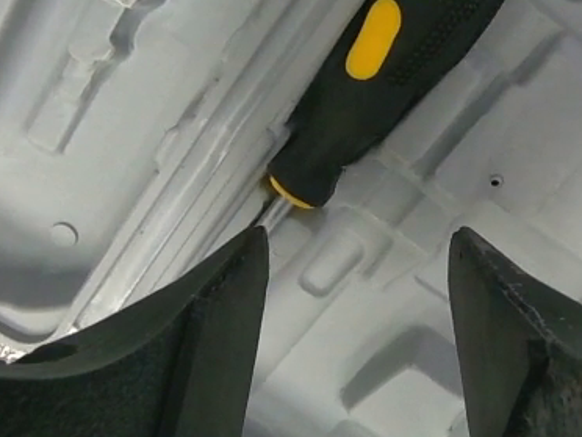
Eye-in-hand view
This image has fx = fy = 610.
Which is nearer in depth, the surface at (416, 323) or the surface at (83, 348)? Answer in a sentence.
The surface at (83, 348) sits closer.

What is the direct line distance between the surface at (404, 353) and the surface at (416, 323)? Tell me briefly.
Straight line: 0.010 meters.

Could you check if the surface at (404, 353) is closer to the camera than 0.1 meters? Answer yes or no.
no

